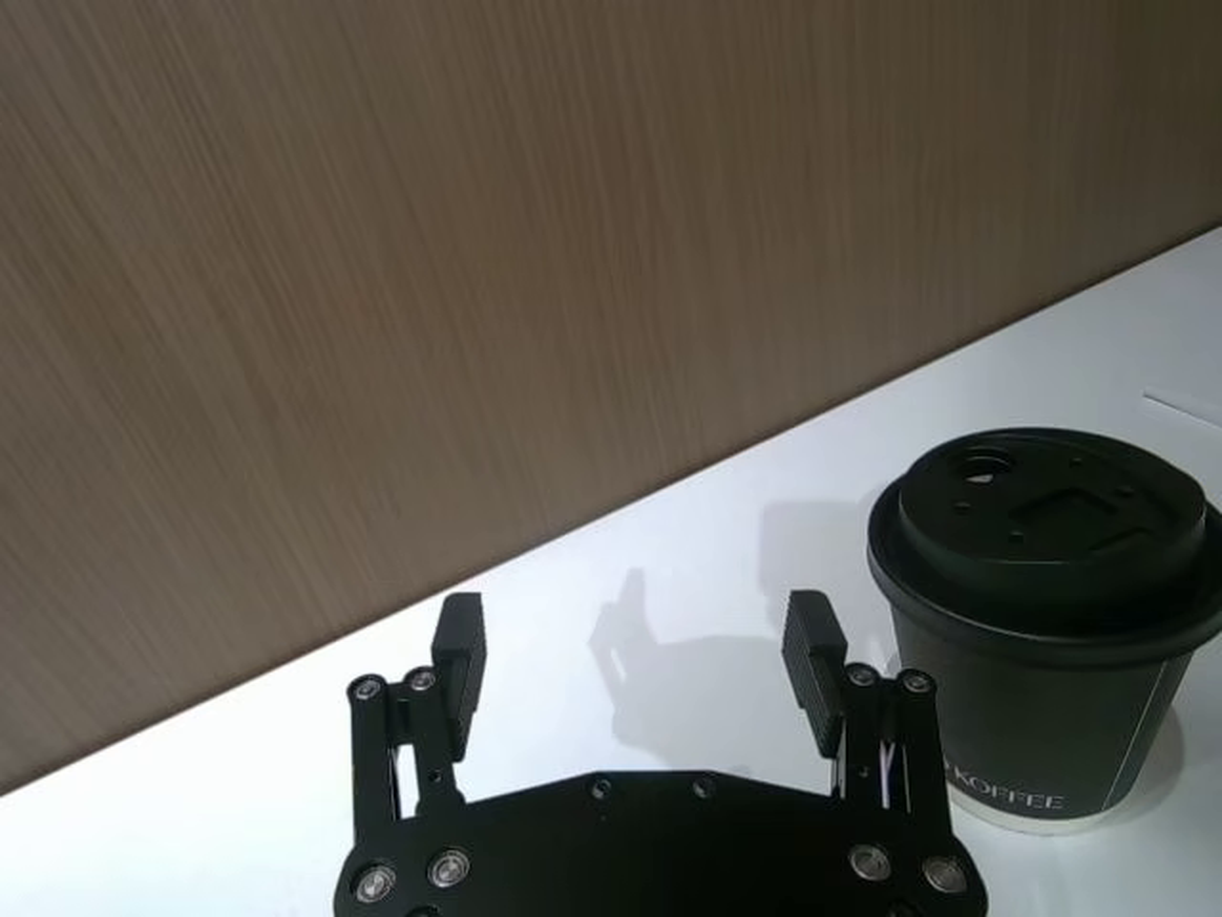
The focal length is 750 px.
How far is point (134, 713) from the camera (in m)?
0.360
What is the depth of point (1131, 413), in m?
0.401
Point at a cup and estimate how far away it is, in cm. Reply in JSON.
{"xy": [1041, 631], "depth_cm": 17.8}
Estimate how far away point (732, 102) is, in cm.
37.1
